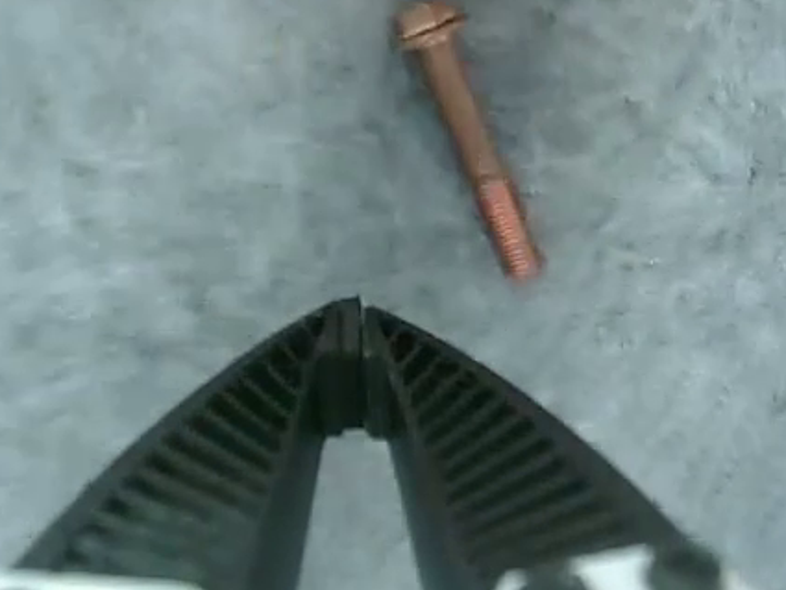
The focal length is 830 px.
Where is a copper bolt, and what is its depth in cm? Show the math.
Location: (466, 135)
Opposite edges: (421, 0), (509, 276)
Size in the image = √((509 − 421)² + (276 − 0)²) = 290 px
True size ≈ 7.5 cm
Distance from the camera = focal length × true size / size in the image = 830 × 7.5 / 290 = 21.5 cm
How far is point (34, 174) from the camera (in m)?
0.190
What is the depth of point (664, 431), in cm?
23.5
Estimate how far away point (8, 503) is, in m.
0.190
